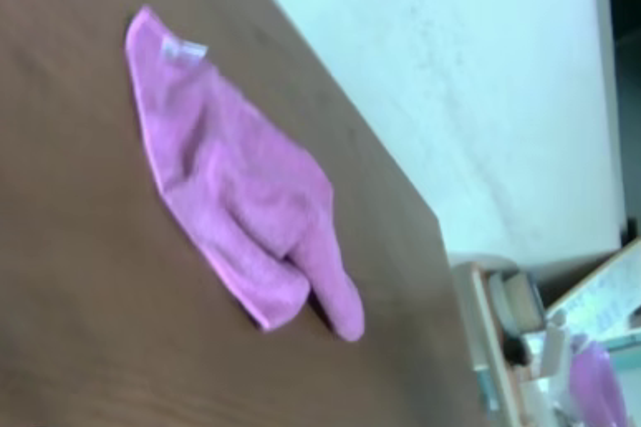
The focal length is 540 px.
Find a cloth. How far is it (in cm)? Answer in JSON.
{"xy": [244, 186], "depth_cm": 35.0}
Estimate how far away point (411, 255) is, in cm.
84.5
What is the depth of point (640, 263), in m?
1.778
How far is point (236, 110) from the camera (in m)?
0.446
